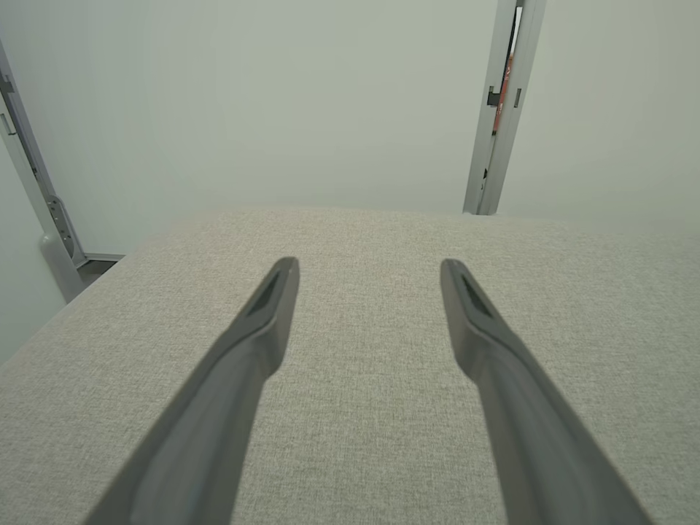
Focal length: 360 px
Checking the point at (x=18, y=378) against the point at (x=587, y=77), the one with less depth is the point at (x=18, y=378).
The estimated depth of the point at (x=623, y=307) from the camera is 297 mm.
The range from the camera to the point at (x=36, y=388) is 247 mm.
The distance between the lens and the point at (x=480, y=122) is 690 mm.
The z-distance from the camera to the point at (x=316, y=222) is 448 mm.
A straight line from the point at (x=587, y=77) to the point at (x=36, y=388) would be 880 mm long.
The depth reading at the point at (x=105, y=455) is 205 mm.
